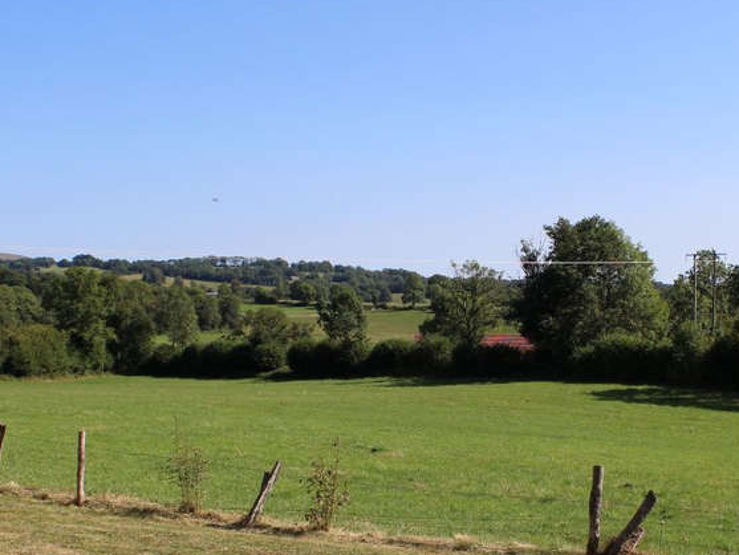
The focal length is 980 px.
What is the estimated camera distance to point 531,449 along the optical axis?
3551 centimetres

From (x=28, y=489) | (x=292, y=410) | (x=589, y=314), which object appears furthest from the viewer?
(x=589, y=314)

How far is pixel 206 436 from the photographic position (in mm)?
37990

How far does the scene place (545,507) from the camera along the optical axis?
22.2 metres

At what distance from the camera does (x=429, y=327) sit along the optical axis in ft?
255

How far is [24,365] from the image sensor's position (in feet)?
255

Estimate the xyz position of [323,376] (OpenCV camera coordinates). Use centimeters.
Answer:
(-363, 791, 7725)

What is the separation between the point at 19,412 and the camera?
48.5 metres

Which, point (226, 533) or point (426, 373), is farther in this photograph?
point (426, 373)

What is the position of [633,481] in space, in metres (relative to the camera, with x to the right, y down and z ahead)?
(7.55, 5.82, 27.18)

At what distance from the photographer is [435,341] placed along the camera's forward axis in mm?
74305

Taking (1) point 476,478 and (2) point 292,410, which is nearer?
(1) point 476,478

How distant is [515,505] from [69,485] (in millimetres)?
11022

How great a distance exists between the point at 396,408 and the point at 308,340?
27.1m

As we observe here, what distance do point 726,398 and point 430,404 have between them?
1686 centimetres

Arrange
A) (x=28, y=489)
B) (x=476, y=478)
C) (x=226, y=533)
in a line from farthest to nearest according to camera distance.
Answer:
(x=476, y=478)
(x=28, y=489)
(x=226, y=533)

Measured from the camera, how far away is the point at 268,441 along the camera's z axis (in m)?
36.6

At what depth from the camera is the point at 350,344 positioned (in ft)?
253

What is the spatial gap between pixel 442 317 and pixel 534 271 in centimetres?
840

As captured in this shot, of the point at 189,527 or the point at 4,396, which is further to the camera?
the point at 4,396

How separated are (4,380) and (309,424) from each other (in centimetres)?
4116

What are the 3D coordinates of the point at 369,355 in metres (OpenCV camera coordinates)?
(0.04, 6.21, 76.94)

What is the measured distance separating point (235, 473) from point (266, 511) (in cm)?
698
